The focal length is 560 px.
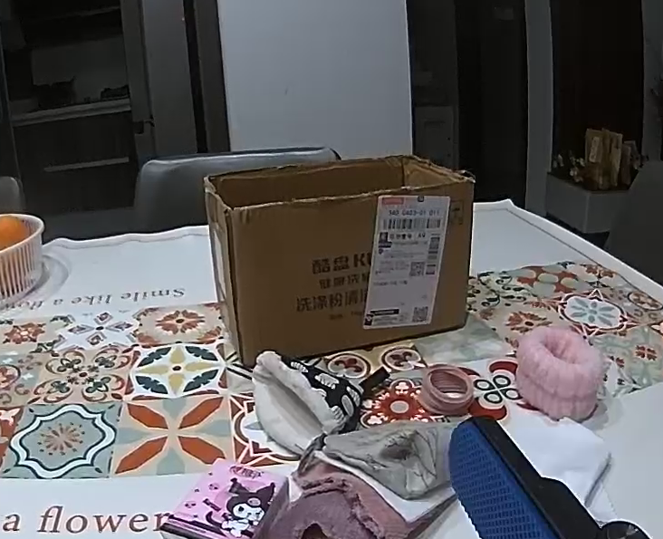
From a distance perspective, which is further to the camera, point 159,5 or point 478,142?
point 478,142

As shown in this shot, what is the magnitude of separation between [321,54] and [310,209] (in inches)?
51.09

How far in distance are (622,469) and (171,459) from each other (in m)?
0.335

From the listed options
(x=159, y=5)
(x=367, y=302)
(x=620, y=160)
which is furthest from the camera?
(x=620, y=160)

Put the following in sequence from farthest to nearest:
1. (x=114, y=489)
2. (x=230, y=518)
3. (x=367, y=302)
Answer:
(x=367, y=302) > (x=114, y=489) > (x=230, y=518)

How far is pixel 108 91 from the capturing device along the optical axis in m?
3.396

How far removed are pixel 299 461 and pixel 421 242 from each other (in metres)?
0.227

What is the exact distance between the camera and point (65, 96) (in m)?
3.368

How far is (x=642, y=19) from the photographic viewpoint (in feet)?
8.360

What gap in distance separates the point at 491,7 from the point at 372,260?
3199 mm

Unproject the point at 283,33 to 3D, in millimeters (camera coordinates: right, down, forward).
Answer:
(-124, -703, 1561)

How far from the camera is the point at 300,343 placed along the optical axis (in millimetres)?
501

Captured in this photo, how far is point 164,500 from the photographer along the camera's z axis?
33.7 cm

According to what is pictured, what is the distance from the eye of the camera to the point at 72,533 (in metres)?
0.300

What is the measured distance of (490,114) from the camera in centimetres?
339.0

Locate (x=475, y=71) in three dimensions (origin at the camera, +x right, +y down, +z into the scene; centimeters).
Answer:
(100.3, -129.2, 347.1)

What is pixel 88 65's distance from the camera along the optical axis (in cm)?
332.6

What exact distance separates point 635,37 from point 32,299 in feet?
10.321

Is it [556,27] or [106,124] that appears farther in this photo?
[106,124]

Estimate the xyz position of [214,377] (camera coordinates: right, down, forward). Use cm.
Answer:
(-10.3, 9.7, 48.4)

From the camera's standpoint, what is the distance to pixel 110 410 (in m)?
0.427

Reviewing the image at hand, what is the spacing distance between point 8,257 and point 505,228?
71.7cm

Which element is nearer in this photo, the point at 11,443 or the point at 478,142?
the point at 11,443
